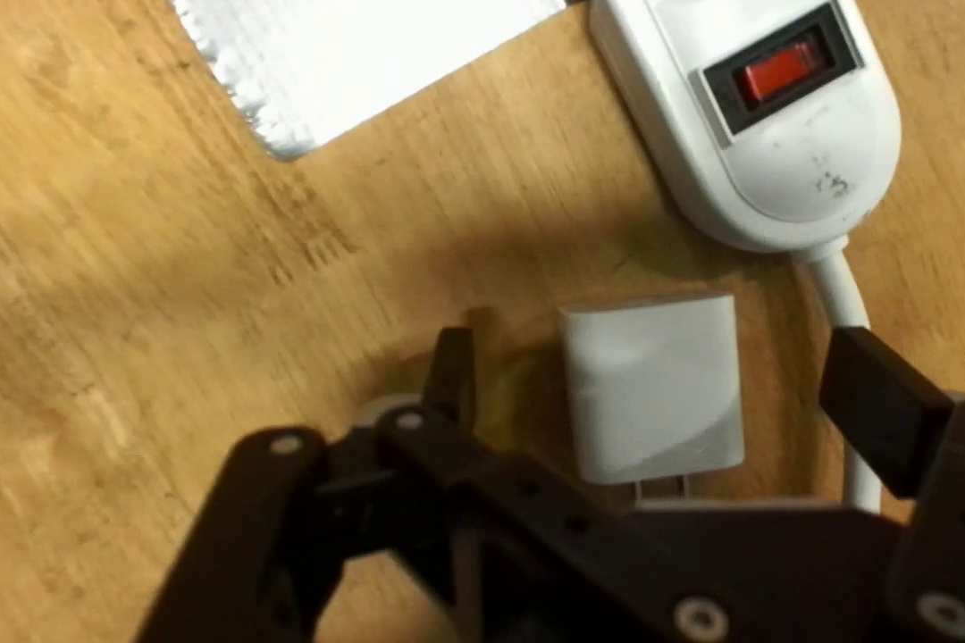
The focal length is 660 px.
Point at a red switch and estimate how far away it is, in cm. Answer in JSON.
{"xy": [784, 71], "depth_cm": 14.1}
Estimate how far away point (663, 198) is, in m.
0.17
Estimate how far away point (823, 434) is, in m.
0.19
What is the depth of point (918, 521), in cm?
8.8
